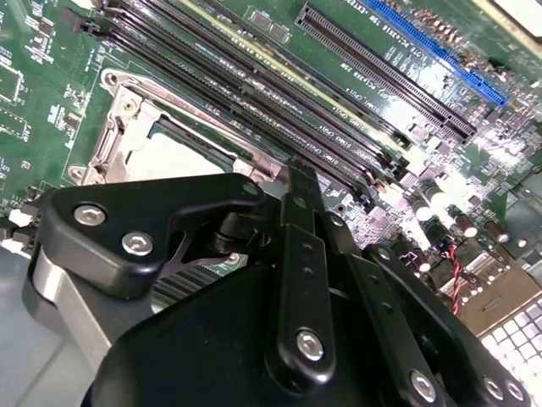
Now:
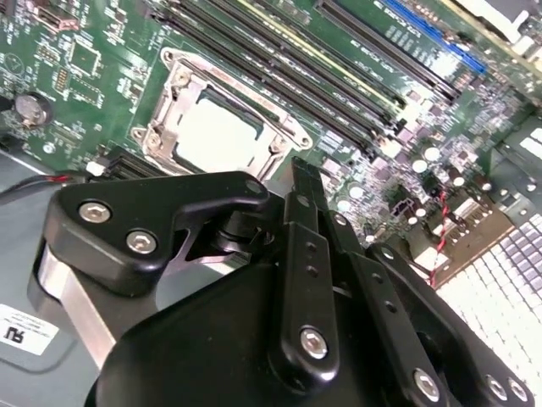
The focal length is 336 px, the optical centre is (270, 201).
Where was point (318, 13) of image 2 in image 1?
[300, 30]
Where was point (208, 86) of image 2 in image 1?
[163, 117]
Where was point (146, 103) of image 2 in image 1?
[86, 137]
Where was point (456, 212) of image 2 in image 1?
[467, 267]
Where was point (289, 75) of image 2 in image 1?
[264, 105]
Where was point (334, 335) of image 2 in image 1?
on the gripper
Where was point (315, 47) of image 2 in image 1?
[297, 72]
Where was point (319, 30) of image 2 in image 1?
[302, 50]
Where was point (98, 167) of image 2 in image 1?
[23, 216]
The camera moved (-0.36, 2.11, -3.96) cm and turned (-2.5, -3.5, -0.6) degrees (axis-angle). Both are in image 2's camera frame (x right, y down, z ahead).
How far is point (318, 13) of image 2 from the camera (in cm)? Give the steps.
Same point in image 1: (300, 30)
Lens distortion: small
Corrected for the turn = (300, 30) rotated by (2.5, 3.5, 0.6) degrees = (324, 10)
Shift in x = 324 - 318 = 6 px, too small to triangulate
Depth ≈ 17.2 cm
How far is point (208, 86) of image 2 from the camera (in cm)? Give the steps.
Same point in image 1: (163, 117)
Lens distortion: small
Corrected for the turn = (163, 117) rotated by (2.5, 3.5, 0.6) degrees = (185, 102)
Shift in x = 185 - 208 = -23 px
Pixels from centre = 185 - 270 = -85 px
Depth = (focal length × move right - pixels from centre × move ahead) / shift = (336 × (-0.36) - (-85) × (-3.96)) / (-23) = (-120.96 - 336.6) / (-23) = -457.56 / (-23) = 19.9 cm
